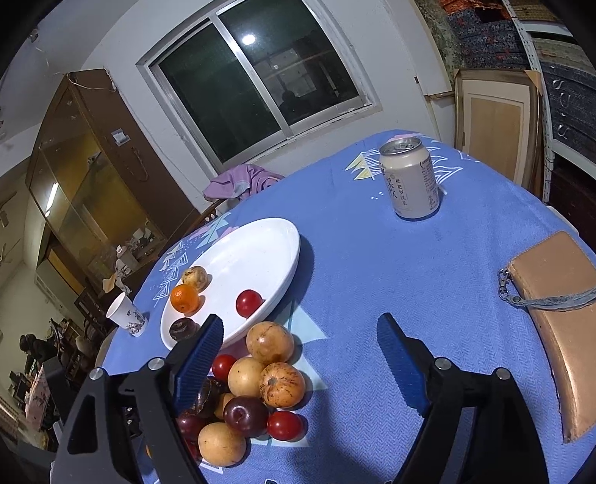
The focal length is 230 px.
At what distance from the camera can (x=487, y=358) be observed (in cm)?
11.0

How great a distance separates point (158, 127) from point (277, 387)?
1639mm

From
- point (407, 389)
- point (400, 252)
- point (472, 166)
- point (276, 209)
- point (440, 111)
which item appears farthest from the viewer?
point (440, 111)

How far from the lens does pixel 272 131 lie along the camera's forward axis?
1396mm

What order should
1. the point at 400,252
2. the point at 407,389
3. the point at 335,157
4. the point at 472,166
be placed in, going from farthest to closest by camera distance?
the point at 335,157
the point at 472,166
the point at 400,252
the point at 407,389

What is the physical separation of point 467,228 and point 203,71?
5.497 feet

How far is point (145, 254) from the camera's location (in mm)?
1247

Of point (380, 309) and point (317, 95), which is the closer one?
point (380, 309)

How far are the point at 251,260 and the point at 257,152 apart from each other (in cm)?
127.5

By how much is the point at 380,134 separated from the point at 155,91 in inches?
58.01

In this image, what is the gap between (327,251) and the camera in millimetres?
304

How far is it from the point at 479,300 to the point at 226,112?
1614 mm

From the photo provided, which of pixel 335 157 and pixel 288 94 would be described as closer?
pixel 335 157

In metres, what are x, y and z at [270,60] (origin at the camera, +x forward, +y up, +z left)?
(1.108, 1.118, 0.173)

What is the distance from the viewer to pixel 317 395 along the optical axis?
6.31 inches

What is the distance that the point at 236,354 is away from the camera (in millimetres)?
237

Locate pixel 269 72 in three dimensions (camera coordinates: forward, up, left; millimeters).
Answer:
(1153, 1051, 175)

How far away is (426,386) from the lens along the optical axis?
0.059 meters

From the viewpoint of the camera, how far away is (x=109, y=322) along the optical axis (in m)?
1.403

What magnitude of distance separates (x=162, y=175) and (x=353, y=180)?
136.6 cm

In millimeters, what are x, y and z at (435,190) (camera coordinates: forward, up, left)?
(241, 64, -164)

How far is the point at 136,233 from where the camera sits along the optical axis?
1501 mm

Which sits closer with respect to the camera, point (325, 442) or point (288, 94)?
point (325, 442)
